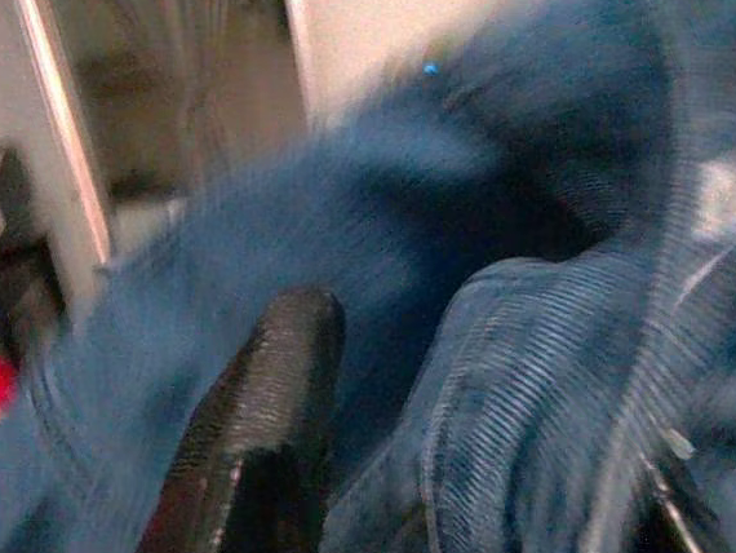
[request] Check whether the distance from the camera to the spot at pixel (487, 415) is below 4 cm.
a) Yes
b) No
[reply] b
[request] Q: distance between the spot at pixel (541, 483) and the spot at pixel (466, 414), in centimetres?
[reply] 1.3 cm.
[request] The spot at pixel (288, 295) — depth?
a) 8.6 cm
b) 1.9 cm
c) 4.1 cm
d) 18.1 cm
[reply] a
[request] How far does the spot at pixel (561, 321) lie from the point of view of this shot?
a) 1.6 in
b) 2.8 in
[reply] b
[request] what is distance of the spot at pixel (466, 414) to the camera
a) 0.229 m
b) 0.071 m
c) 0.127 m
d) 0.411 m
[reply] b
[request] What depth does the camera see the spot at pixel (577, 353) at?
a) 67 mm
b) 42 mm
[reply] a
